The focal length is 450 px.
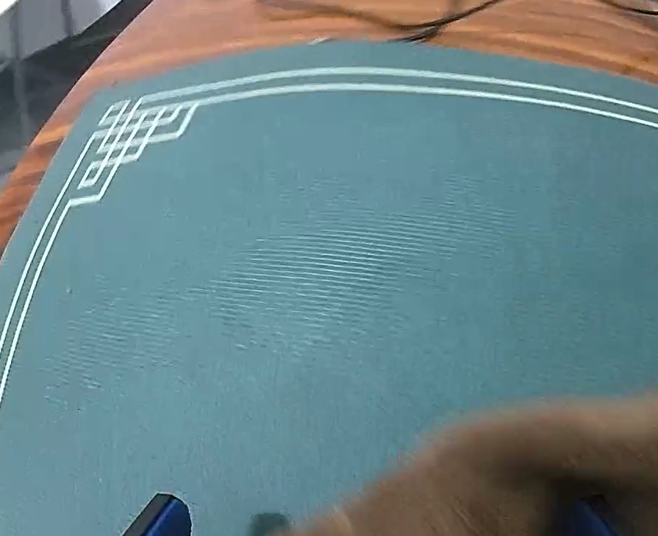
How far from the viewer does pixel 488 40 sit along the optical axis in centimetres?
21.4

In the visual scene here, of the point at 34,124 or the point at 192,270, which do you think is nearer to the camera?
the point at 192,270

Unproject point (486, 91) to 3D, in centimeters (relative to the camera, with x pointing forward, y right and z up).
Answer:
(18.5, 6.7, 8.2)

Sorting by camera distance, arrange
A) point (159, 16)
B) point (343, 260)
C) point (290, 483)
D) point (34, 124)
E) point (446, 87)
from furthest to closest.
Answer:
point (34, 124) → point (159, 16) → point (446, 87) → point (343, 260) → point (290, 483)

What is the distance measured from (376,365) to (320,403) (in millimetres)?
19

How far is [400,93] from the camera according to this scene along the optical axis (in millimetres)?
190

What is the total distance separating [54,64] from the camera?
5.405 ft

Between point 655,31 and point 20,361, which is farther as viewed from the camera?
point 655,31

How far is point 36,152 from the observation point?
23.4 cm

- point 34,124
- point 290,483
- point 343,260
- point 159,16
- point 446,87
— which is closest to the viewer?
point 290,483

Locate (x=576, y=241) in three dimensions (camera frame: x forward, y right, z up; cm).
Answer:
(13.7, 8.2, 1.3)

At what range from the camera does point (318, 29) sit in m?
0.24

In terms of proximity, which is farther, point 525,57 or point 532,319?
point 525,57

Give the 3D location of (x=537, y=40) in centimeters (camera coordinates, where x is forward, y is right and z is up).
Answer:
(21.2, 10.8, 13.4)

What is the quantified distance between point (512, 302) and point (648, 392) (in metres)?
0.05

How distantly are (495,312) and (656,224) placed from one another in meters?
0.08

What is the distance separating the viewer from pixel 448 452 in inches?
3.80

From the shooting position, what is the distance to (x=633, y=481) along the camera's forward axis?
79 mm

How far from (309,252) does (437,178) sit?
2.09 inches

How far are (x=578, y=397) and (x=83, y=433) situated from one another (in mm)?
157

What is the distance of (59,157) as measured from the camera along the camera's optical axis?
8.62 inches

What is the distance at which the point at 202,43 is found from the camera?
0.836 feet
